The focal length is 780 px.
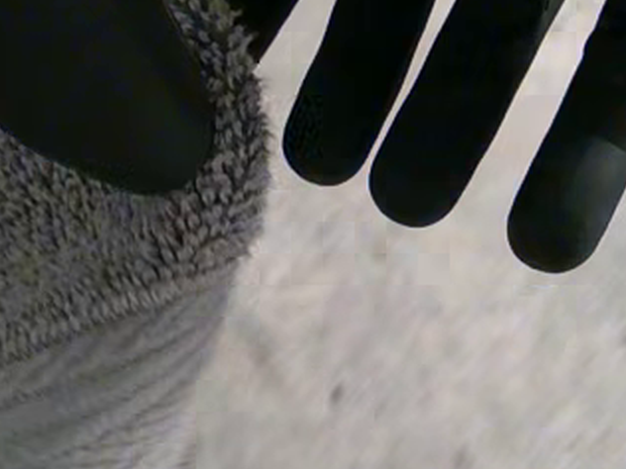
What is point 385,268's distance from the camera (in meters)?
0.60

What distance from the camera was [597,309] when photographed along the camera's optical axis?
2.109 feet

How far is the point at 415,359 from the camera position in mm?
586

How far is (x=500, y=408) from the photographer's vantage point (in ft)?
1.95

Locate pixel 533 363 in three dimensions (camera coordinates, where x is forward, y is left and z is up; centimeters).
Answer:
(61.4, -17.4, -10.2)

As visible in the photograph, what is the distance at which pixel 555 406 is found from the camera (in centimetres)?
61.0

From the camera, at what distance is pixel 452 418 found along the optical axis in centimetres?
58.2

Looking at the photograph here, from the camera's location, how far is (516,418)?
59.7 cm

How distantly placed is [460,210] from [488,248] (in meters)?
0.04

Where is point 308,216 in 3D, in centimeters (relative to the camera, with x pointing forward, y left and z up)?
(59.0, 0.4, 1.3)

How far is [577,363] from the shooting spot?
625 mm

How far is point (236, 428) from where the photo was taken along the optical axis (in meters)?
0.54

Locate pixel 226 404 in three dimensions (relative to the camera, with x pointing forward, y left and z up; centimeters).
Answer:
(53.8, 5.9, -11.8)
